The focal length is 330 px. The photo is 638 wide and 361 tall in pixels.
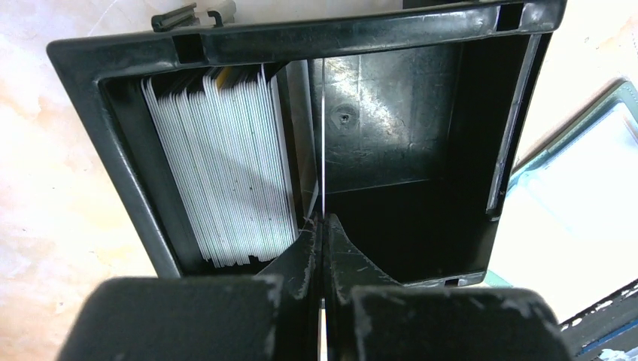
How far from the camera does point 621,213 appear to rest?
0.261 meters

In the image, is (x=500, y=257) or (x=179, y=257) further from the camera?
(x=500, y=257)

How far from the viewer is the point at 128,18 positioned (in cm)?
14.5

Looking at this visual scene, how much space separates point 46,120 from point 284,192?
0.132 meters

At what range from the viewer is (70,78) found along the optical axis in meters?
0.087

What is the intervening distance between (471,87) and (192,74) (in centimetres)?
13.1

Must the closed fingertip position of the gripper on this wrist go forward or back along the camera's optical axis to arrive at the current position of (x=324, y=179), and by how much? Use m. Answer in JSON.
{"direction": "forward", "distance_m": 0.048}

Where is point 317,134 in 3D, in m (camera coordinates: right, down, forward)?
(-0.004, -0.026, 0.183)

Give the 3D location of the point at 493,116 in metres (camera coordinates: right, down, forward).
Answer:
(0.080, -0.030, 0.153)

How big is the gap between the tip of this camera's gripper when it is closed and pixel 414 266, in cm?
4.9

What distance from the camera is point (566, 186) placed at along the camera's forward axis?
0.765ft

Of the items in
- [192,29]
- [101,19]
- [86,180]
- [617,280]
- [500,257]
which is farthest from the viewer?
[617,280]

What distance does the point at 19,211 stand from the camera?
188 mm

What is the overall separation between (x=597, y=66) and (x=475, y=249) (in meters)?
0.135

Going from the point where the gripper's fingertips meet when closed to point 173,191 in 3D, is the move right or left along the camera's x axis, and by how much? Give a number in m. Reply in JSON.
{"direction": "left", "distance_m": 0.060}

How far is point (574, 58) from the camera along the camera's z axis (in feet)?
0.601

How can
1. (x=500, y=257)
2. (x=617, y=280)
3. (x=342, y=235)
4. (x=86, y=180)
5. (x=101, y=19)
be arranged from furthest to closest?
(x=617, y=280) > (x=500, y=257) > (x=86, y=180) > (x=101, y=19) > (x=342, y=235)

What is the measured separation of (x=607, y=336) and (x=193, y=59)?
1.612ft

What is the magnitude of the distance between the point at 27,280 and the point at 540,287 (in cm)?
41.2

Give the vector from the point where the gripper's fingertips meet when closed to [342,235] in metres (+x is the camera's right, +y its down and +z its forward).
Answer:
(0.007, 0.000, -0.032)

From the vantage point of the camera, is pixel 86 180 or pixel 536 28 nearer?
pixel 536 28

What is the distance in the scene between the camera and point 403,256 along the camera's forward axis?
0.160 m

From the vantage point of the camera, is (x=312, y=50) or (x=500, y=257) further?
(x=500, y=257)

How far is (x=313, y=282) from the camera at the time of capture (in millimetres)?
76

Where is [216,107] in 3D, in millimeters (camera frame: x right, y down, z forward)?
(-39, -26, 117)

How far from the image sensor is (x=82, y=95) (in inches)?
3.57
